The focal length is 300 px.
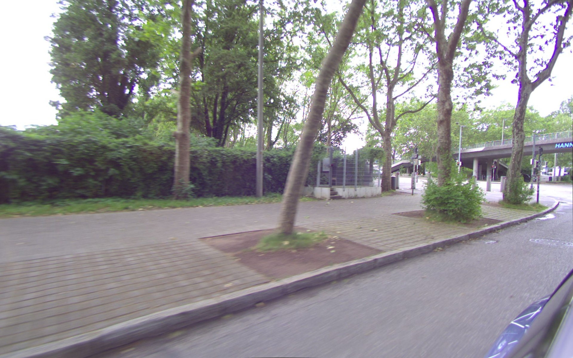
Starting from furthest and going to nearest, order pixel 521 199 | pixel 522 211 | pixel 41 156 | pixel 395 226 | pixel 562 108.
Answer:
pixel 562 108
pixel 521 199
pixel 522 211
pixel 41 156
pixel 395 226

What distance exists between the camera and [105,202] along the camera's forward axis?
31.9 feet

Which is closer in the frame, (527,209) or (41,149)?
(41,149)

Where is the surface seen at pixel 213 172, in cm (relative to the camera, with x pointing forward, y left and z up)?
(1326, 309, 14)

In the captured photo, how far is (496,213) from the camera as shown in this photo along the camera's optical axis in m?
11.4

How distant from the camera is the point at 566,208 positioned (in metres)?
14.7

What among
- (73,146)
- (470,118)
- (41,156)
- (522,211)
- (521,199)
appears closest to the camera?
(41,156)

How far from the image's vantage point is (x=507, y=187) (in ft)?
48.8

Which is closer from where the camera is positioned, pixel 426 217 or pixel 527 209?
pixel 426 217

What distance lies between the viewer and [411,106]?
2455cm

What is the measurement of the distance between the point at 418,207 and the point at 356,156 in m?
4.46

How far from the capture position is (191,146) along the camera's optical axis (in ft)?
42.0

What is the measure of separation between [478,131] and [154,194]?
74043 millimetres

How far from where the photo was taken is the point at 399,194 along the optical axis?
60.6 feet

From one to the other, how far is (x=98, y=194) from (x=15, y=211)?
110 inches

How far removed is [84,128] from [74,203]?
3191mm

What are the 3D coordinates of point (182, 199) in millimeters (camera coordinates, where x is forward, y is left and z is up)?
(11379, 3864, -884)

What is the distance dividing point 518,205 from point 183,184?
49.7ft

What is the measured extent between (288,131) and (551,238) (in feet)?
163

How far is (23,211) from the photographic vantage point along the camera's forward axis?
807 cm

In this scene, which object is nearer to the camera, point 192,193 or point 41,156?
point 41,156

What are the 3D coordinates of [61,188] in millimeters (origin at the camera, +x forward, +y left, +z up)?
(10210, 7637, -430)

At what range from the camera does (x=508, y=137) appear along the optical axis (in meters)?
58.6
